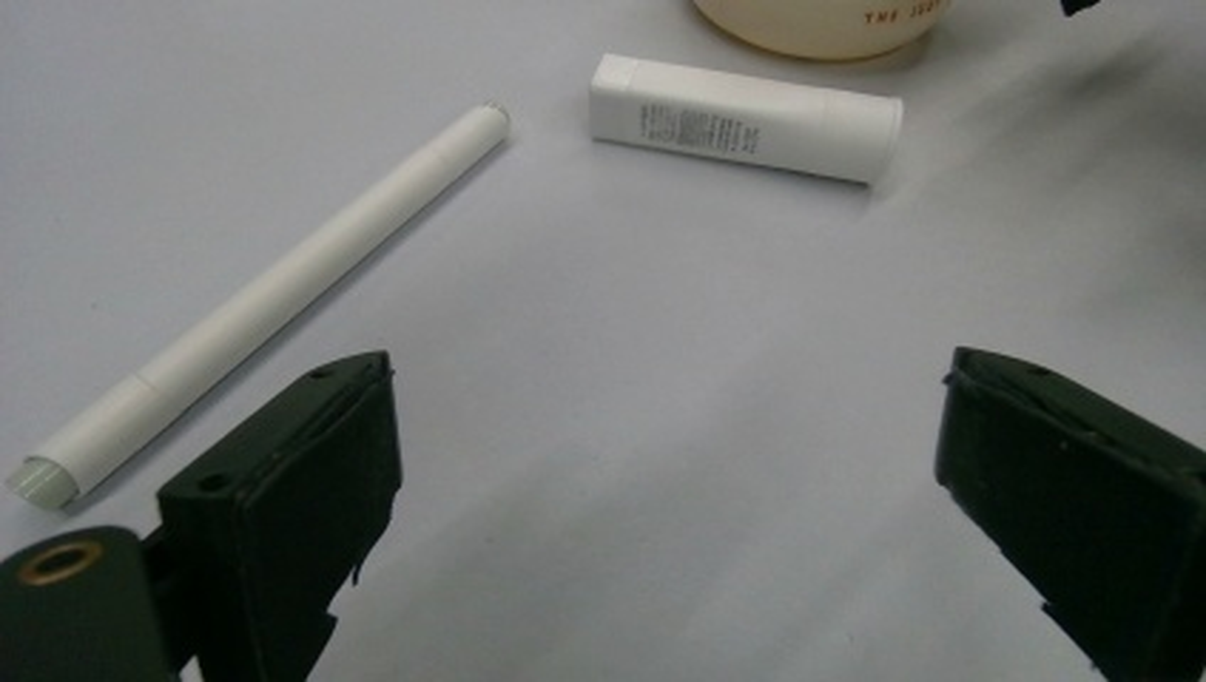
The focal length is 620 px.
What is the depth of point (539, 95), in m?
0.209
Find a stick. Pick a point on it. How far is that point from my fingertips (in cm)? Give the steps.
Where the fingertips would meet: at (656, 382), depth ~ 11.4 cm
Stick: at (268, 305), depth ~ 14.7 cm
Forward = object depth - fingertip depth = 14.7 - 11.4 = 3.3 cm
Right of the fingertips ~ -9.0 cm
Down from the fingertips ~ -1.6 cm
Total distance = sqrt(forward**2 + right**2 + down**2) = sqrt(3.3**2 + (-9.0)**2 + (-1.6)**2) = 9.7 cm
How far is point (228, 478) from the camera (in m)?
0.061
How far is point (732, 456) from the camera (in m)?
0.139
